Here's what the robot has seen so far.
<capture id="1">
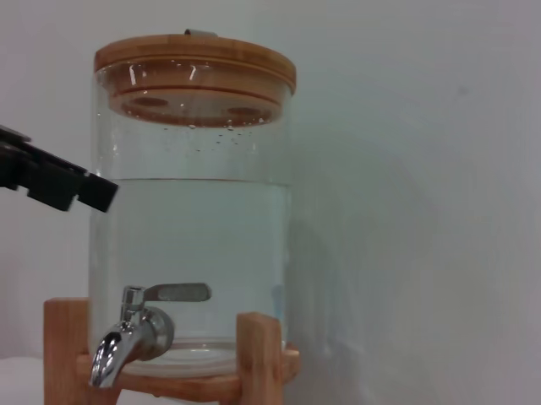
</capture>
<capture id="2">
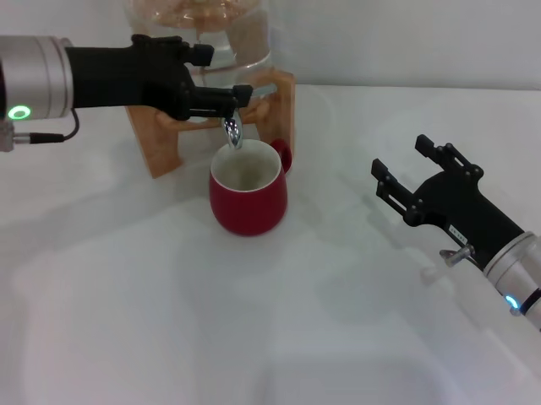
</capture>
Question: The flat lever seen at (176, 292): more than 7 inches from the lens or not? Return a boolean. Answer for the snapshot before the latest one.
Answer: true

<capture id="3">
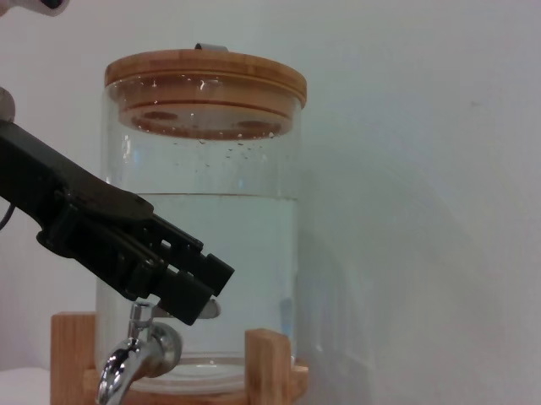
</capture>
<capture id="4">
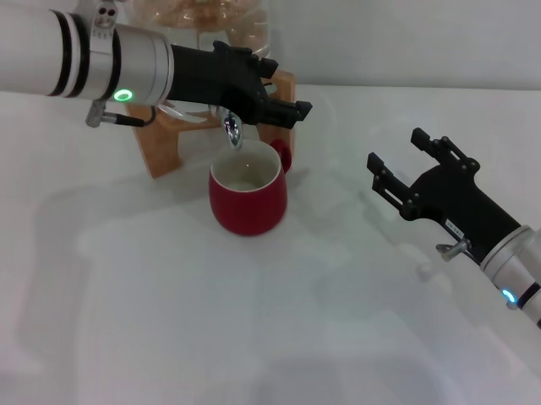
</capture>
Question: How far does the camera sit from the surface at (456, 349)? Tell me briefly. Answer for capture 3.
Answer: Around 16.1 inches.

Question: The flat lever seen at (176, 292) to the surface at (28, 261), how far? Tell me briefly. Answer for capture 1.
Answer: That's roughly 21.7 inches.

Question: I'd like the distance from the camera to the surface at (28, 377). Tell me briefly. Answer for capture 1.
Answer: It's 26.3 inches away.

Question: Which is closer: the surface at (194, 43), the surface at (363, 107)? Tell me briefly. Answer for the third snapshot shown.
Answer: Should be the surface at (363, 107).

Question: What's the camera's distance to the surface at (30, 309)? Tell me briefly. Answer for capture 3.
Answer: Estimated at 30.2 inches.

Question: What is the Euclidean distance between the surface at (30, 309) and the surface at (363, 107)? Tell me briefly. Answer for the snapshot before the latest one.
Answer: Straight line: 23.3 inches.

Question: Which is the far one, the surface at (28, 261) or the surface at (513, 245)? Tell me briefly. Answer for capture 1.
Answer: The surface at (28, 261) lies farther out.

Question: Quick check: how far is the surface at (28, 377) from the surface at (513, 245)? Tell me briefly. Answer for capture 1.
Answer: Around 23.8 inches, point to point.

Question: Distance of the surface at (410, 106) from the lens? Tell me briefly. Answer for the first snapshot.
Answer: It's 17.0 inches away.

